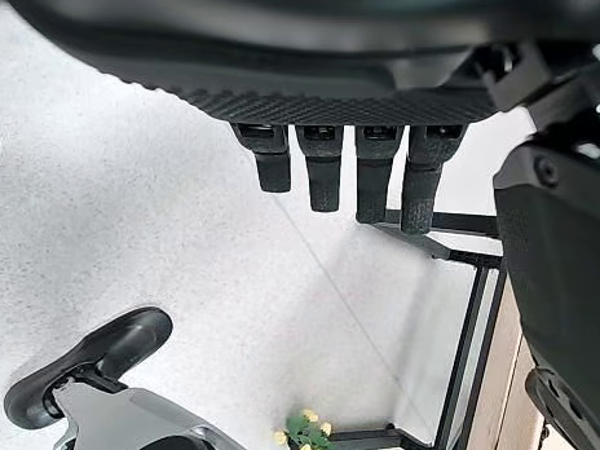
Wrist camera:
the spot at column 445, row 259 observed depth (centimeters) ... 95.2
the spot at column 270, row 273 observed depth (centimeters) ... 65.7
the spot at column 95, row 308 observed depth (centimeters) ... 55.8
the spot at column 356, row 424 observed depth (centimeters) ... 77.1
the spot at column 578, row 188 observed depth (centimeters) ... 5.2
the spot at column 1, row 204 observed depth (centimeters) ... 50.8
